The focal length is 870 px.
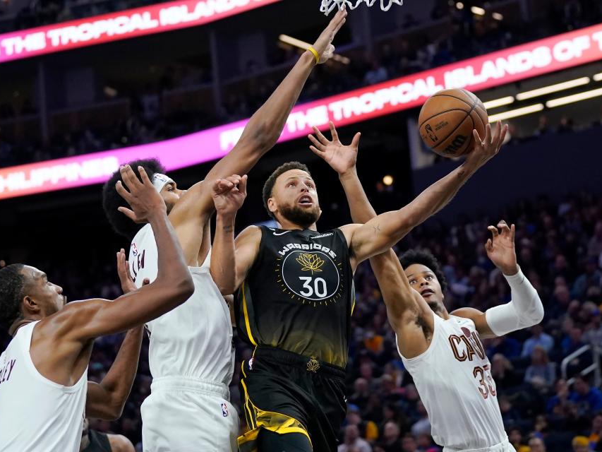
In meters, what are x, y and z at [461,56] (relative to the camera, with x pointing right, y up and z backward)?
(3.21, 3.38, -17.26)

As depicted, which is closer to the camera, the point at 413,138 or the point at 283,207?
the point at 283,207

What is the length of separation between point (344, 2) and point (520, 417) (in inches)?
270

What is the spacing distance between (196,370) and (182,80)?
21.6 m

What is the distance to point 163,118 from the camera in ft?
72.6

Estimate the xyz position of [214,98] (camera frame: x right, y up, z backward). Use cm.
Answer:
(-231, 340, -2314)

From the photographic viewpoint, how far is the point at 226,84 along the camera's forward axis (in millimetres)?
23137

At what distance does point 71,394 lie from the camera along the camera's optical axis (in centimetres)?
357

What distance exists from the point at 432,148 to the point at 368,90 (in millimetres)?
13316

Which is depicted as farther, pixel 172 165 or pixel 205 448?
pixel 172 165

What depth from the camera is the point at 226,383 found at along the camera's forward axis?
417 cm

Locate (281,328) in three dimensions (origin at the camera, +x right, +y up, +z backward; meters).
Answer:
(-0.09, -0.50, -4.26)

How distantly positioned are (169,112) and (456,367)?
743 inches

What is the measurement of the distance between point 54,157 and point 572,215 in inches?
513

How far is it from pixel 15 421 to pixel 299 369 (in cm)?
135

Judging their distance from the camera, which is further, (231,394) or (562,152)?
(562,152)

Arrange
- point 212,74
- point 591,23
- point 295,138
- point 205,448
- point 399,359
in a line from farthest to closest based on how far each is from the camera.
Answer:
point 212,74
point 295,138
point 591,23
point 399,359
point 205,448

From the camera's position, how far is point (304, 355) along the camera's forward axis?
166 inches

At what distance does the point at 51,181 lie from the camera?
70.3 feet

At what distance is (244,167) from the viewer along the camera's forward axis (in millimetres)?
4338

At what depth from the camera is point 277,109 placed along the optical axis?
438cm

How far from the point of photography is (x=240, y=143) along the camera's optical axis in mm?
4377

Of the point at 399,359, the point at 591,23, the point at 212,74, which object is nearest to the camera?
the point at 399,359
